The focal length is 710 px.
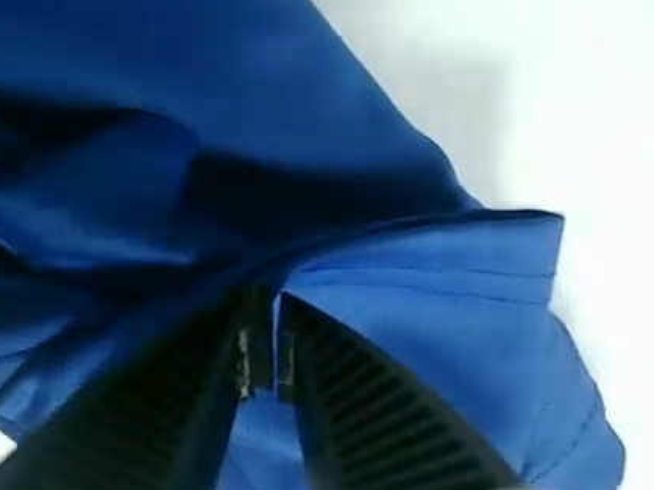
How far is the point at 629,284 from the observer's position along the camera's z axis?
193 millimetres

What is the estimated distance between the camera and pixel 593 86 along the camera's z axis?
172 millimetres

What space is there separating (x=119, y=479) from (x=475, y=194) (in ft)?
0.386

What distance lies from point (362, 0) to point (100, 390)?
4.00 inches

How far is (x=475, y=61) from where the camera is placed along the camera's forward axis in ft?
0.542

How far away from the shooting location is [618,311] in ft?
0.642

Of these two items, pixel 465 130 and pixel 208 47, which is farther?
pixel 465 130

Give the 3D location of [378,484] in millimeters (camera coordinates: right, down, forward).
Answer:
(6, 29, 88)

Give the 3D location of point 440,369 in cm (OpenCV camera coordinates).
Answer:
(2.5, 2.7, 15.9)

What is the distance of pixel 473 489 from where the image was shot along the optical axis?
8.7 cm

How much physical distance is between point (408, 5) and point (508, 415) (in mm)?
95

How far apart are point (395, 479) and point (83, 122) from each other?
93 mm

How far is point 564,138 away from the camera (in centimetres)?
17.5

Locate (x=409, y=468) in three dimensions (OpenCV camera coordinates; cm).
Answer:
(1.0, 2.8, 9.0)

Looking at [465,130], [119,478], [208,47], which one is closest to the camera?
[119,478]

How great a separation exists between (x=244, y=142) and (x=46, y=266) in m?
0.047

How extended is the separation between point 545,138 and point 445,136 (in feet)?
0.081

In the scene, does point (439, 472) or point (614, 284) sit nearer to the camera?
point (439, 472)

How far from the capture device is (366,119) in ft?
0.491

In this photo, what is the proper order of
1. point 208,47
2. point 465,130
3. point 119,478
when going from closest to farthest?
1. point 119,478
2. point 208,47
3. point 465,130

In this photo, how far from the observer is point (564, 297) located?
7.54 inches

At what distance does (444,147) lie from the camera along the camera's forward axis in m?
0.171

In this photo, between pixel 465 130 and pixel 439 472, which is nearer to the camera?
pixel 439 472
